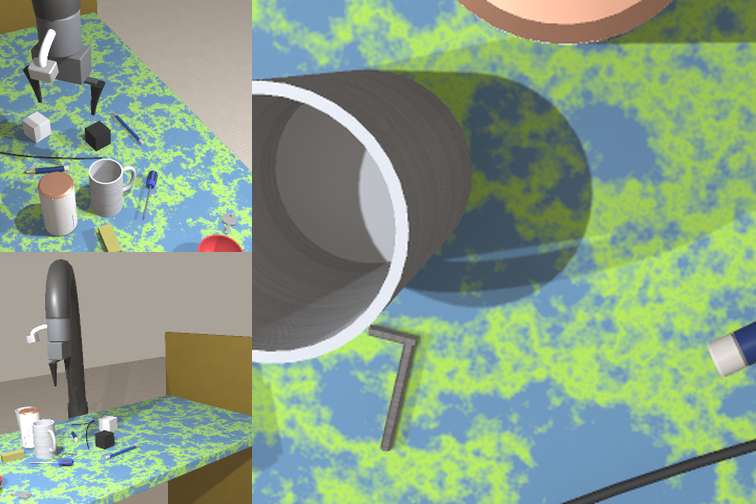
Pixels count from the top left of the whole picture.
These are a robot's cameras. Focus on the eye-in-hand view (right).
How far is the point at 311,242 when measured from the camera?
34.9 cm

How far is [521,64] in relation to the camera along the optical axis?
334 millimetres

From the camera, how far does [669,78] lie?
329mm

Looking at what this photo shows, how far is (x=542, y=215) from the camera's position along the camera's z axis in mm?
343

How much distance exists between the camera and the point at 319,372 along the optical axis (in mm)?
363

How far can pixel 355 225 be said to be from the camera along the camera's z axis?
34.6cm

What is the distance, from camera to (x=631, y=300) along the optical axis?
345 mm

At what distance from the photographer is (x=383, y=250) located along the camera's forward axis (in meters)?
0.347
